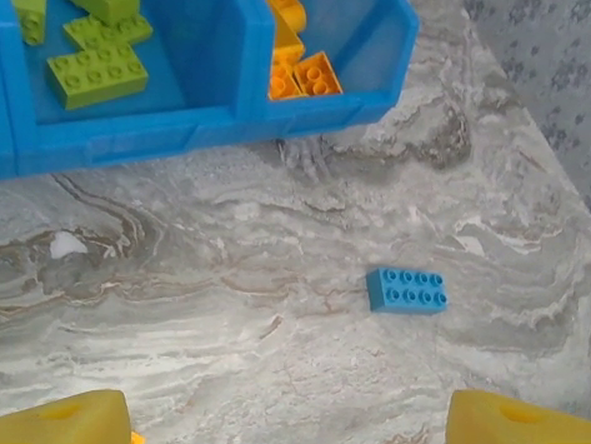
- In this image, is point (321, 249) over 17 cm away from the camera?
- Yes.
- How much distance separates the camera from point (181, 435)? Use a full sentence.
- Point (181, 435) sits 29.1 cm from the camera.
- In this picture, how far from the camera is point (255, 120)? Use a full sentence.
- In this image, the depth of point (255, 120) is roughly 35.1 cm.
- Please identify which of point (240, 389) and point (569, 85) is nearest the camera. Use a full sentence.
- Point (240, 389) and point (569, 85) differ in depth, and the closer of them is point (240, 389).
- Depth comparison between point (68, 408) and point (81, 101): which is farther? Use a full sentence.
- Between point (68, 408) and point (81, 101), the one lying at greater depth is point (81, 101).
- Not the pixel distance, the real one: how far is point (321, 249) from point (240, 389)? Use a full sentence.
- The actual distance between point (321, 249) and point (240, 389) is close to 13.1 cm.
